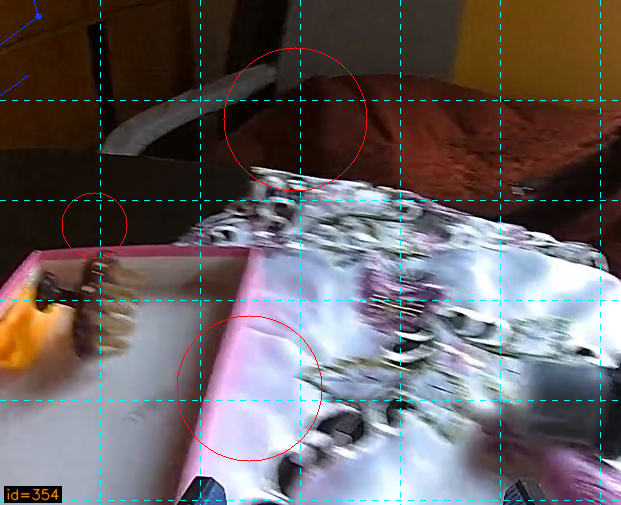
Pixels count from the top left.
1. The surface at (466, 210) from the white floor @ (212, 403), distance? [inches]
16.1
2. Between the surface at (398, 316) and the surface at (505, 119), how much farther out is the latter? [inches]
13.9
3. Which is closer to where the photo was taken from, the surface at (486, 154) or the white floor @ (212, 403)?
white floor @ (212, 403)
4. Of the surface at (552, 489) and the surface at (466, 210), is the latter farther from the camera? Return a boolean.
True
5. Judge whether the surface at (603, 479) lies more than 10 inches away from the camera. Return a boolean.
False
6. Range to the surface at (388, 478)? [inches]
7.7
